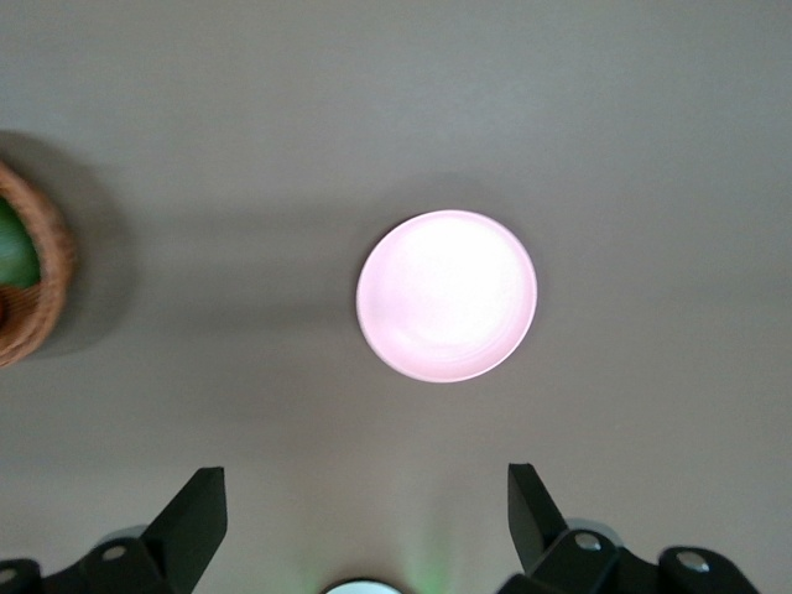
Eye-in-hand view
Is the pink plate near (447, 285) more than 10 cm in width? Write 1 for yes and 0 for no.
1
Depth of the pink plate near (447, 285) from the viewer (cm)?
53.9 cm.
